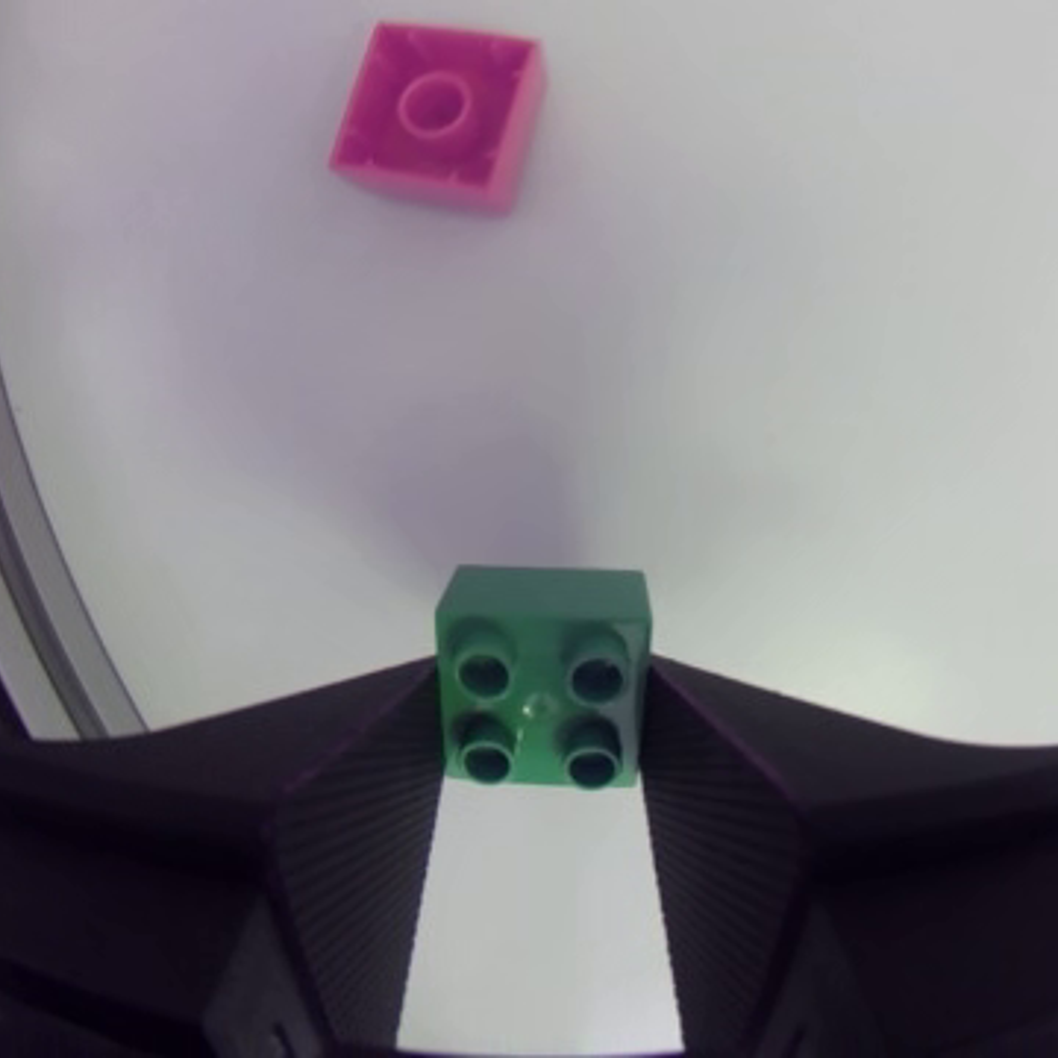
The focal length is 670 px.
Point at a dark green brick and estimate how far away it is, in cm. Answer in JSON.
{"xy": [545, 674], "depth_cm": 9.6}
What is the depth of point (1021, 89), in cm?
10.7
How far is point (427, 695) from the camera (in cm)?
8.9
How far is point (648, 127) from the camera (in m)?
0.12
